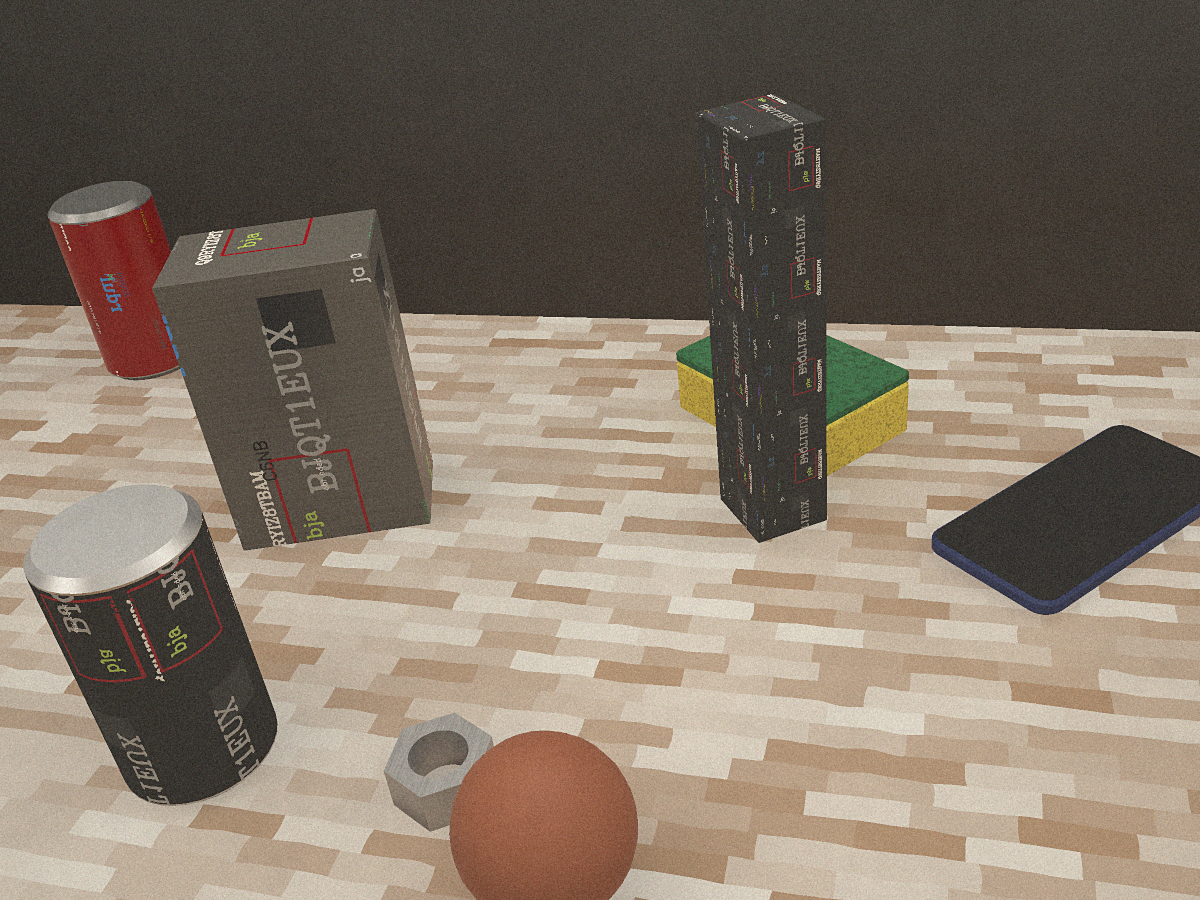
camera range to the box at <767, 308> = 52.2 cm
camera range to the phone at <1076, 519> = 56.7 cm
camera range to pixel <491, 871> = 38.9 cm
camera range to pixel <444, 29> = 91.6 cm
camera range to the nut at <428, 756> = 48.4 cm
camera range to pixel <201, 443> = 73.3 cm
